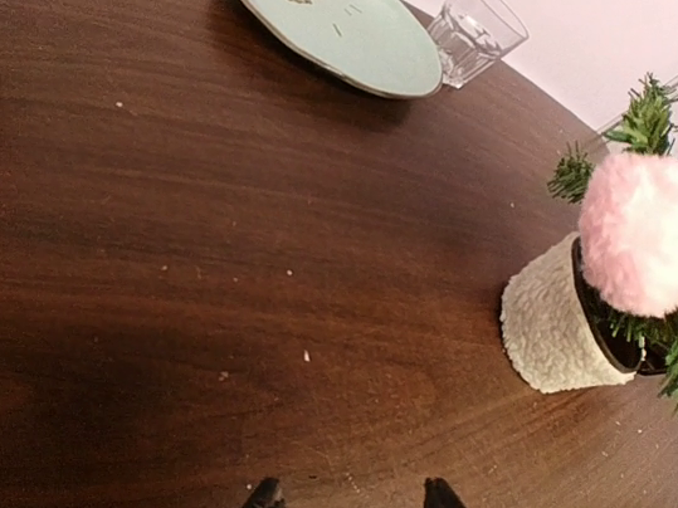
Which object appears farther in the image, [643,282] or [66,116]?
[66,116]

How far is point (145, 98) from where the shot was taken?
0.631 ft

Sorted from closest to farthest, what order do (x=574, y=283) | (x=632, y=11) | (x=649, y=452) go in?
(x=574, y=283) < (x=649, y=452) < (x=632, y=11)

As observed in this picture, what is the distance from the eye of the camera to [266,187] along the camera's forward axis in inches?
8.22

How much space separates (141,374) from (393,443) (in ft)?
0.38

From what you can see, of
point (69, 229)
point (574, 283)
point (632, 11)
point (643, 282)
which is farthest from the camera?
point (632, 11)

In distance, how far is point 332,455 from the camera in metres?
0.16

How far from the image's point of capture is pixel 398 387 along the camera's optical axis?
19.8 centimetres

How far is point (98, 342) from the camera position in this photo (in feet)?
0.44

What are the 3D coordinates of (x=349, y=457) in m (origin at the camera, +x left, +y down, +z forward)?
(-0.004, 0.087, 0.168)

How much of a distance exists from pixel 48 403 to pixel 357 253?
0.16 metres

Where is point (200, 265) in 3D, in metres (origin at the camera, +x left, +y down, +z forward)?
(0.058, 0.005, 0.172)

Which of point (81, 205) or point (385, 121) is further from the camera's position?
point (385, 121)

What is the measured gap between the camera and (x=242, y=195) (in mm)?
199

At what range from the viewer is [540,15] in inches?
19.97

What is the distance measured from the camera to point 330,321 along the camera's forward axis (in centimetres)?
19.4

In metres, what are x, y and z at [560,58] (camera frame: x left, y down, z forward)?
(-0.361, -0.328, 0.584)

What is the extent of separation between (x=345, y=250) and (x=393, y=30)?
0.24 meters

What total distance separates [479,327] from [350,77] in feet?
0.59

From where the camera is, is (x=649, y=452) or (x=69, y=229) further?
(x=649, y=452)

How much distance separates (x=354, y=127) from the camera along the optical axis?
0.27 meters

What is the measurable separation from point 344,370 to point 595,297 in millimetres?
155
